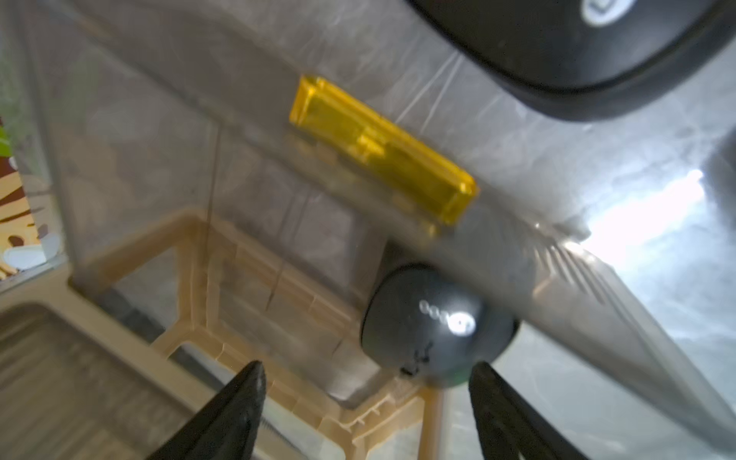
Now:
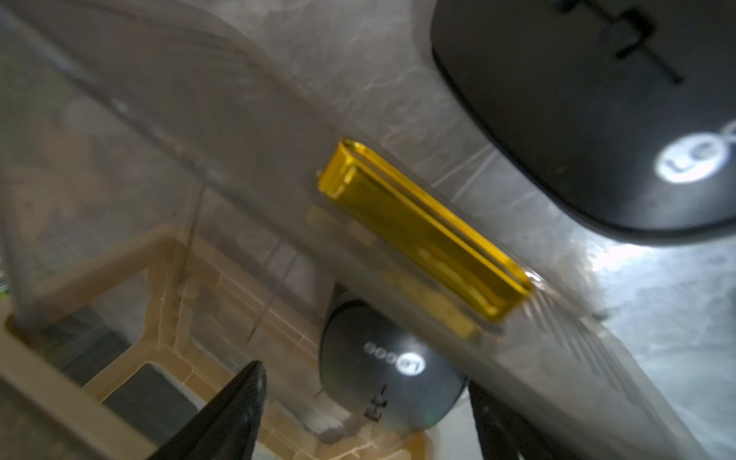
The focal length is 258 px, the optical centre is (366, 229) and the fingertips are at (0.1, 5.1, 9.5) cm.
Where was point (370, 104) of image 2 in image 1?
[341, 38]
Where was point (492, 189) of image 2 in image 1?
[461, 101]
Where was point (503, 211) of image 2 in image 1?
[474, 122]
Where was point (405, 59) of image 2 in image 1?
out of view
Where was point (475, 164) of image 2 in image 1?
[442, 77]
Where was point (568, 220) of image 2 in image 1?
[535, 115]
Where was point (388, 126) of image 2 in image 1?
[359, 57]
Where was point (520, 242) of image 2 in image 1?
[493, 153]
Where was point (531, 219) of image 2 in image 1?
[502, 125]
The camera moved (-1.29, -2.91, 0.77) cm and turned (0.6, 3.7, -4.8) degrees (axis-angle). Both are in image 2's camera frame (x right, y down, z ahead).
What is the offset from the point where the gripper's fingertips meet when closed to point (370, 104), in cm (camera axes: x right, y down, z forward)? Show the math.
Same point in image 1: (341, 38)
Lens distortion: small
Without the rotation = (341, 38) rotated by (-0.6, -3.7, 4.8) degrees = (340, 39)
Shift in y = 39 - 104 = -65 px
Pixels from centre = 39 - 229 = -190 px
Depth = (focal length × move down - pixels from centre × move ahead) / shift = (258 × (-2.91) - (-190) × 0.77) / (-65) = (-750.78 - (-146.3)) / (-65) = -604.48 / (-65) = 9.3 cm
Right of the camera ≈ 0.2 cm
Down from the camera ≈ -4.2 cm
From the fingertips = (right, down, depth) - fingertips = (0.2, -4.2, 9.3) - (0.1, 5.1, 9.5) = (0.1, -9.3, -0.2) cm
Is that point where the fingertips would close? no
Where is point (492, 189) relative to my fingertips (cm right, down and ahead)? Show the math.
Same point in image 1: (461, 101)
Lens distortion: small
Without the rotation = (461, 101) rotated by (-0.6, -3.7, 4.8) degrees = (452, 115)
Shift in y = 115 - 189 = -74 px
Pixels from centre = 115 - 229 = -114 px
Depth = (focal length × move down - pixels from centre × move ahead) / shift = (258 × (-2.91) - (-114) × 0.77) / (-74) = (-750.78 - (-87.78)) / (-74) = -663 / (-74) = 9.0 cm
Right of the camera = (x - centre x) × depth / focal length = (492 - 366) × 9.0 / 258 = 4.4 cm
Down from the camera = (y - centre y) × depth / focal length = (189 - 229) × 9.0 / 258 = -1.4 cm
From the fingertips = (right, down, depth) - fingertips = (4.4, -1.4, 9.0) - (0.1, 5.1, 9.5) = (4.3, -6.5, -0.5) cm
Is that point where the fingertips would close? no
